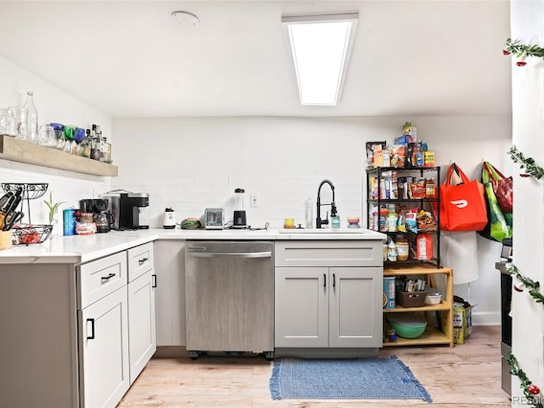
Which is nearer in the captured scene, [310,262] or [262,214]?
[310,262]

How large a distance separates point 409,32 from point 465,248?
84.7 inches

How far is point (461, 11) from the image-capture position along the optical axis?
5.43ft

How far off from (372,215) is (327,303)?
98 cm

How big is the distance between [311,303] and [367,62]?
5.53 ft

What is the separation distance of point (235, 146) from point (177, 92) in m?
0.79

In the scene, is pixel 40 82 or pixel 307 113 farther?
pixel 307 113

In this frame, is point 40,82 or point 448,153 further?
point 448,153

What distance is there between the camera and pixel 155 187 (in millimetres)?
3241

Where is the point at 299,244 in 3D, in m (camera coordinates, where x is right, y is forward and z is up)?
(0.20, 2.56, -0.30)

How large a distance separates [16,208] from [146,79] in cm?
115

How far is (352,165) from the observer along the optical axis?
3251 mm

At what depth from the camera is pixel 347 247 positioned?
8.42ft

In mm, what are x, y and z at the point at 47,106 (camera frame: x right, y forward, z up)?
(-1540, 2358, 666)

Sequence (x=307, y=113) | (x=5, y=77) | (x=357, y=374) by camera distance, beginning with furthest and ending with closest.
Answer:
1. (x=307, y=113)
2. (x=357, y=374)
3. (x=5, y=77)

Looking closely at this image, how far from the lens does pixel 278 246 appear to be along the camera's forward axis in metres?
2.57

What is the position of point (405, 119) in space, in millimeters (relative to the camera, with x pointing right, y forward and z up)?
(1243, 3248, 789)

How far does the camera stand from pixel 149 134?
128 inches

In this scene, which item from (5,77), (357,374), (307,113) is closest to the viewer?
(5,77)

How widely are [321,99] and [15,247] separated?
7.52ft

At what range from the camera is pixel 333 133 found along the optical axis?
3257 millimetres

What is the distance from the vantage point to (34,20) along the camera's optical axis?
5.50 ft

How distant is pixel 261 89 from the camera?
258 cm
